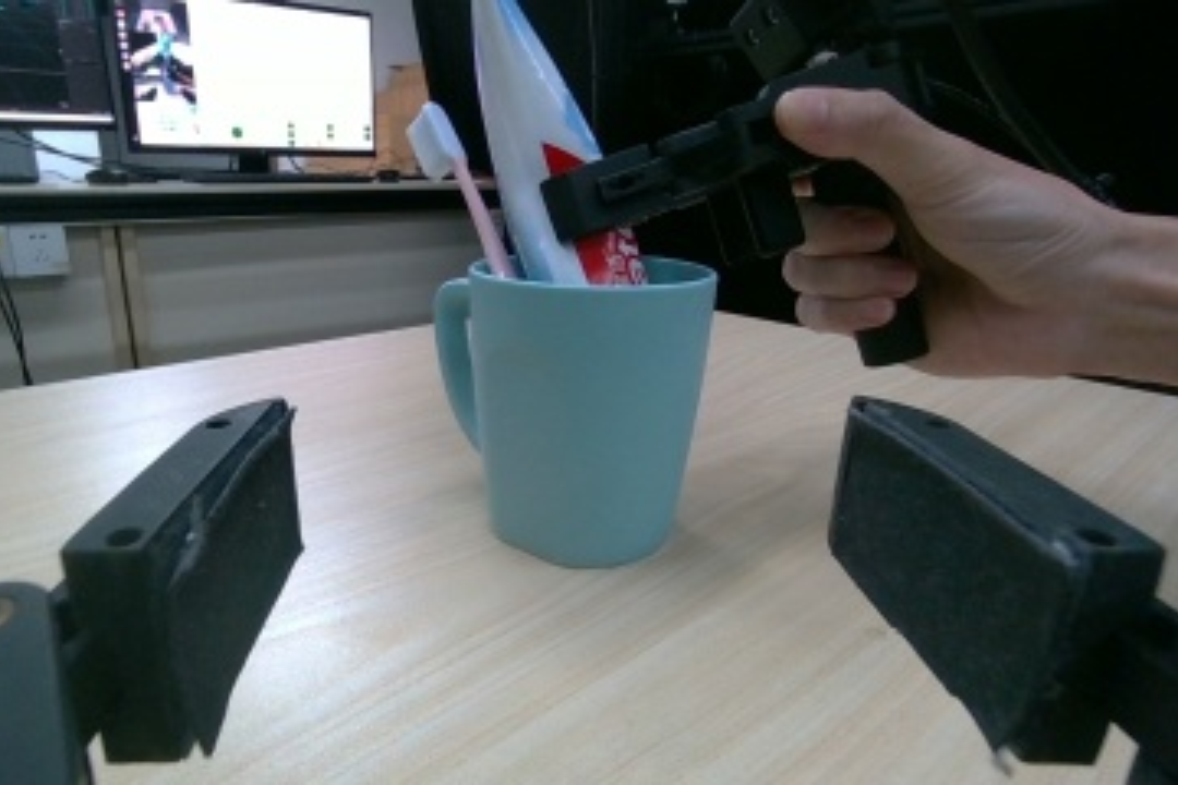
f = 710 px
I need the width of the teal cup at (574, 361).
A) 9.5 centimeters
B) 18.5 centimeters
A
Compute the depth of the teal cup at (574, 361) in camera coordinates.
A) 22.1 centimeters
B) 14.9 centimeters
A
